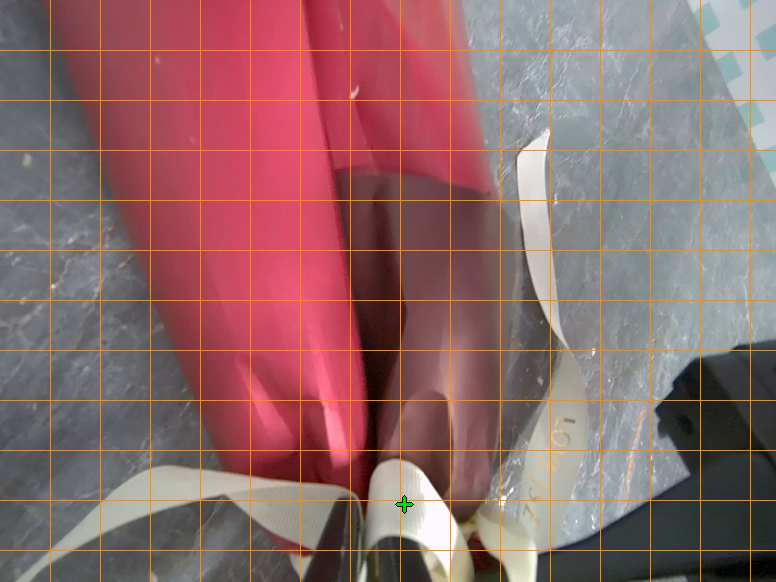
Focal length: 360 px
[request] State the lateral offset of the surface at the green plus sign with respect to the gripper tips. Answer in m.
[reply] 0.009 m to the right.
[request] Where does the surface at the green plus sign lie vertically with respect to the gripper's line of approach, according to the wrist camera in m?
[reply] 0.011 m up.
